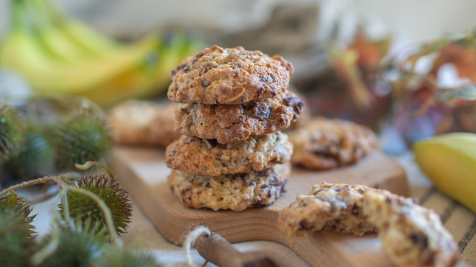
I'd like to know the width of the spiky green seed pod at (x=105, y=194). [m] Round it. Tell me briefly.

About 0.03 metres.

Tell me the actual length of the cookie at (x=238, y=118). [m] Round it. Tell me briefly.

About 0.07 metres, I think.

What is the distance between the camera and the cookie at (x=238, y=118) (m)? Round it. Tell me briefly.

Depth: 0.27 metres.

